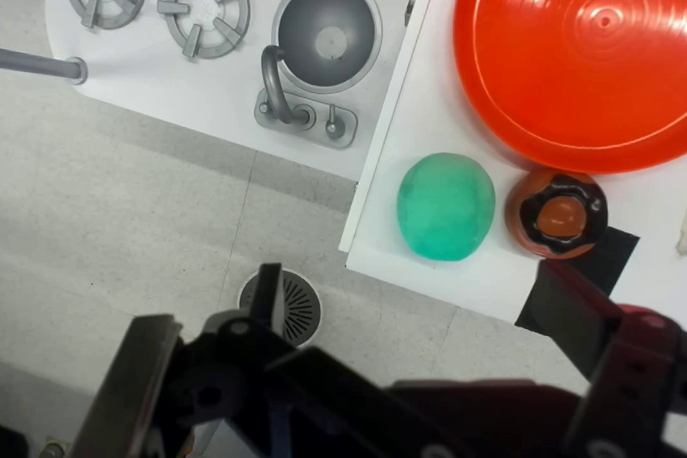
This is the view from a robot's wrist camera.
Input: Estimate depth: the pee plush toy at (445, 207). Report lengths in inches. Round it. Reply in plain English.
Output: From the viewpoint of this photo, the pee plush toy at (445, 207) is 11 inches away.
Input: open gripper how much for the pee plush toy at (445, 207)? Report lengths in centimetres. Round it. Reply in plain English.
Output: The span of the pee plush toy at (445, 207) from edge to edge is 6 centimetres.
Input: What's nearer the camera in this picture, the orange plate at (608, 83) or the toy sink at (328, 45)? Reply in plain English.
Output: Between the toy sink at (328, 45) and the orange plate at (608, 83), the nearer to the camera turns out to be the orange plate.
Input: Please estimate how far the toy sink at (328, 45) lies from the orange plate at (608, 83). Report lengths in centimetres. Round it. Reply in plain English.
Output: The 3D distance between the toy sink at (328, 45) and the orange plate at (608, 83) comes to 49 centimetres.
